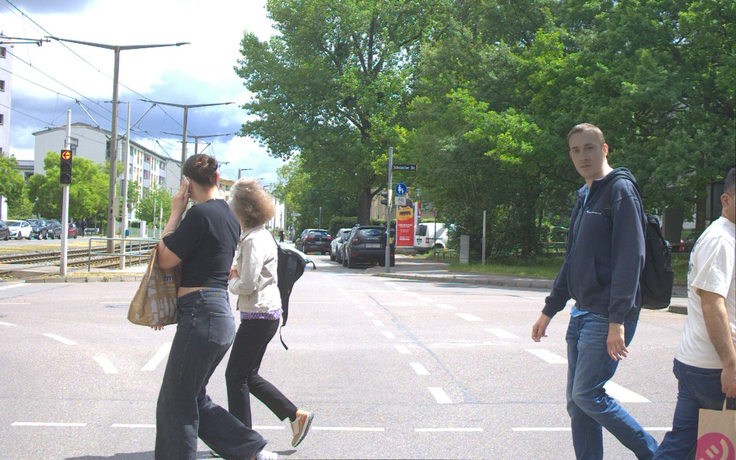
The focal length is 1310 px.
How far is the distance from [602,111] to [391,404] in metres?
30.9

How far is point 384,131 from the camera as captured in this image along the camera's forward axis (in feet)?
261

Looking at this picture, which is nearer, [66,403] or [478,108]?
[66,403]

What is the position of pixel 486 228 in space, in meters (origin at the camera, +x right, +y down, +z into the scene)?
(4.35, 0.12, 47.39)

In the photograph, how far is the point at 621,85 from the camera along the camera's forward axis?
3975cm

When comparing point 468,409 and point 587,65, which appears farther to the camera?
point 587,65

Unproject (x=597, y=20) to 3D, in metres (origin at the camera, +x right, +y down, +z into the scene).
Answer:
(8.19, -7.19, 46.39)

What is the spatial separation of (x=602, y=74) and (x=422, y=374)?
3135 centimetres

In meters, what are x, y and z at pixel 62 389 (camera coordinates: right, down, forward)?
(-2.55, 1.37, 11.05)

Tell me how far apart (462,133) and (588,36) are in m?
6.66

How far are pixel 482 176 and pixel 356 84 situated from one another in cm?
3012

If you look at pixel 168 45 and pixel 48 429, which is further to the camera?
pixel 168 45

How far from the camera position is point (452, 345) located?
51.9ft

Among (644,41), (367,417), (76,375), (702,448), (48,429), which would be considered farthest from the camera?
(644,41)

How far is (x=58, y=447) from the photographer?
8397mm

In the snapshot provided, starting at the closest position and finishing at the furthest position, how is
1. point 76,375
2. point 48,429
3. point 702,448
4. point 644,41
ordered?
point 702,448, point 48,429, point 76,375, point 644,41

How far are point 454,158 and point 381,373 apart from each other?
1277 inches

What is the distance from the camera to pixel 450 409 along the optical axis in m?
10.4

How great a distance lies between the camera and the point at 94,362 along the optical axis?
1317cm

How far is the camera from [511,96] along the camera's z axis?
48490 mm

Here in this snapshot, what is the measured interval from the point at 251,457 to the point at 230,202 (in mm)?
1273

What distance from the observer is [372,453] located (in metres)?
8.29

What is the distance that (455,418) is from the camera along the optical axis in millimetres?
9863
